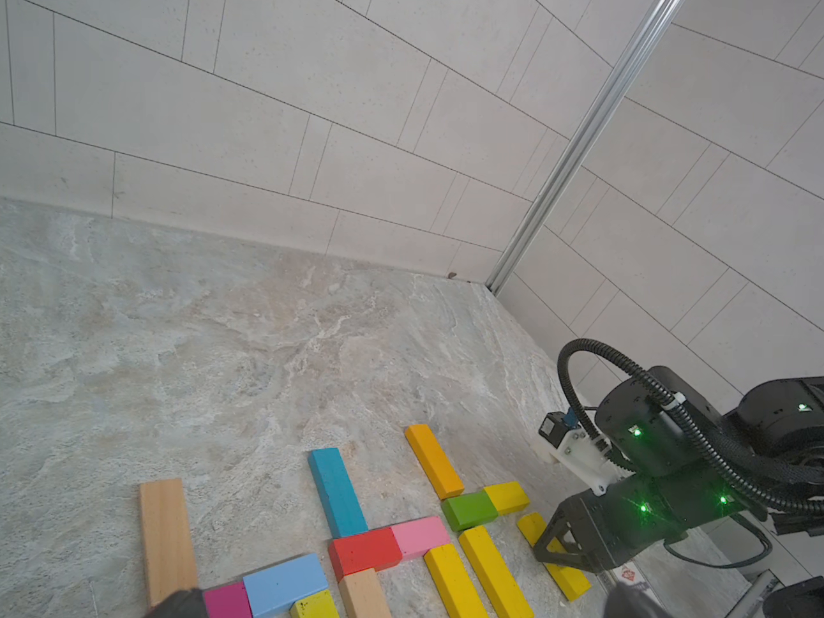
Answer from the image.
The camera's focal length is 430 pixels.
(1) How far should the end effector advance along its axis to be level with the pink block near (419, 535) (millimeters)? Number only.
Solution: 233
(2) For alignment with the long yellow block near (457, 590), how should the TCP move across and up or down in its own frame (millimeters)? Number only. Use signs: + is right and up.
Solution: (44, -260)
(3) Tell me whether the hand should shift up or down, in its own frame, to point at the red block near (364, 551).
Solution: down
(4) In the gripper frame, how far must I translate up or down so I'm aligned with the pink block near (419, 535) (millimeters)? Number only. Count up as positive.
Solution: -237
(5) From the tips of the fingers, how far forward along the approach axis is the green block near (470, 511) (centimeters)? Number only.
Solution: 28.0
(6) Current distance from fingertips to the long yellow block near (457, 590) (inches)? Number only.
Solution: 12.9
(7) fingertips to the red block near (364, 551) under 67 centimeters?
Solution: Yep
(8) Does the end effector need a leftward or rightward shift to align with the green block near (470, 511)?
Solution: right
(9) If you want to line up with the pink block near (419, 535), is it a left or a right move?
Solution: right
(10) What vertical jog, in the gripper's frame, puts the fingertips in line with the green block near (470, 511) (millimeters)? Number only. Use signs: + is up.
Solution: -254
